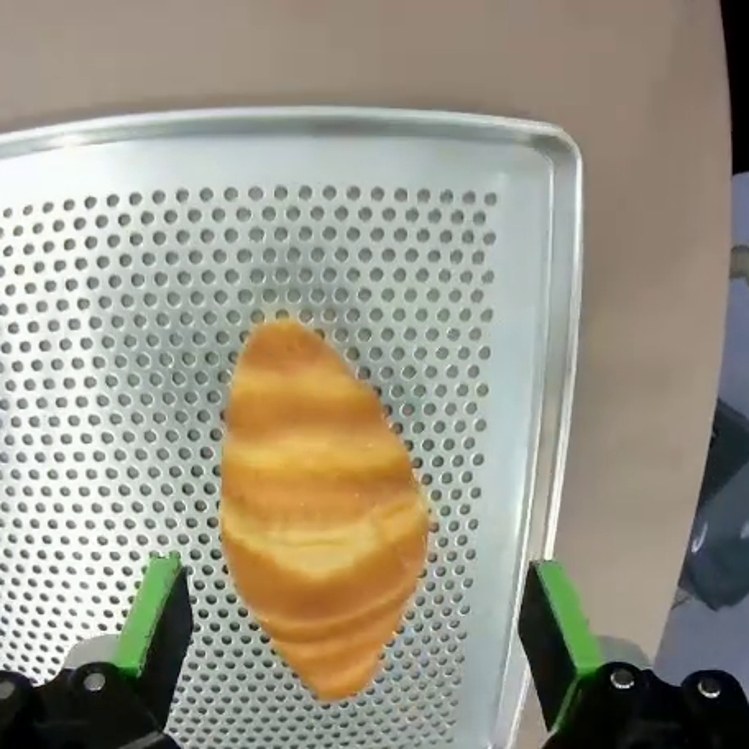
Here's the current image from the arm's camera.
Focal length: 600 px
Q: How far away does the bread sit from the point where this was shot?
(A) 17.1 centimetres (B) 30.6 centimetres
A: A
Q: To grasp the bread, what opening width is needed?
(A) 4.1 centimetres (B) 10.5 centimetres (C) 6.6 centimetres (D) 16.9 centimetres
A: C
